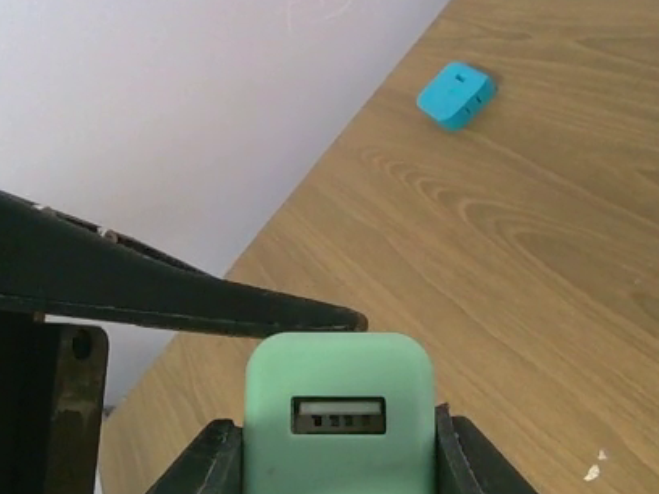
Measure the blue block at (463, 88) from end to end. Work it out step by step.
Actual size: about 5.7 cm
Edges: (433, 119), (481, 71)
Size in pixels = sqrt((481 - 433)^2 + (119 - 71)^2) = 68 px
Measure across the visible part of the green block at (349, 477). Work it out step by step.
Actual size: about 2.2 cm
Edges: (243, 477), (435, 477)
Size in pixels = 435 - 243 = 192 px
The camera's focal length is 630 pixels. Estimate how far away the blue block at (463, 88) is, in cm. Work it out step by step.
Depth = focal length * actual size / size in pixels = 630 * 5.7 / 68 = 52.8 cm
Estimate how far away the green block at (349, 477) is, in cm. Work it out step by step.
Depth = focal length * actual size / size in pixels = 630 * 2.2 / 192 = 7.2 cm
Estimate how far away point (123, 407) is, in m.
0.665
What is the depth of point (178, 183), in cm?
67.5
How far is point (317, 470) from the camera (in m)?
0.080
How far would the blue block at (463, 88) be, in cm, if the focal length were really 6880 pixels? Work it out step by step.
Depth = focal length * actual size / size in pixels = 6880 * 5.7 / 68 = 576.7 cm
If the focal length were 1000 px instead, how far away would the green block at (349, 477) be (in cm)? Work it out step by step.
Depth = focal length * actual size / size in pixels = 1000 * 2.2 / 192 = 11.5 cm
